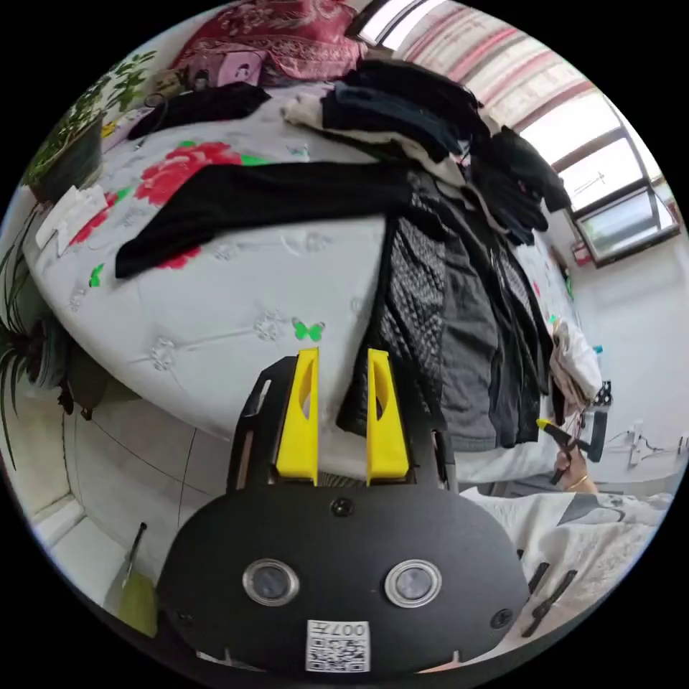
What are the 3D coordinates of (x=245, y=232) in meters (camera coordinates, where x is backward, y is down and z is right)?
(-0.303, -0.214, -0.184)

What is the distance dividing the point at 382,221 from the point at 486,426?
53.5 centimetres

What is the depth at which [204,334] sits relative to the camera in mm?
247

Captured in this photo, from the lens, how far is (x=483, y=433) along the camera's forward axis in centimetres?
36.6

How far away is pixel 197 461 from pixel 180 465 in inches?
5.92

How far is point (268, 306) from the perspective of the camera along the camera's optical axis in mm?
292

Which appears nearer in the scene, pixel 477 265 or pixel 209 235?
pixel 209 235

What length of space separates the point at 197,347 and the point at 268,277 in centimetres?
15.5

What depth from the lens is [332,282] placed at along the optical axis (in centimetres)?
34.3

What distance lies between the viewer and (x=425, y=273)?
395 millimetres

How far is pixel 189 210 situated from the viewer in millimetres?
264

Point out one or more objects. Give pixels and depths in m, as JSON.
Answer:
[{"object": "black long sleeve", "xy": [430, 301], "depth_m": 0.381}]

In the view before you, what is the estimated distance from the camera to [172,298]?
23.5 centimetres

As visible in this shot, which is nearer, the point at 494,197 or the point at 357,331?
the point at 357,331

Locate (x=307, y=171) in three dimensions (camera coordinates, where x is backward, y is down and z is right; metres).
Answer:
(-0.374, -0.442, -0.098)

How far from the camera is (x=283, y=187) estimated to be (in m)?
0.342

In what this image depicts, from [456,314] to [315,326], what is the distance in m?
0.310

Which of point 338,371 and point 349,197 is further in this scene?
point 349,197
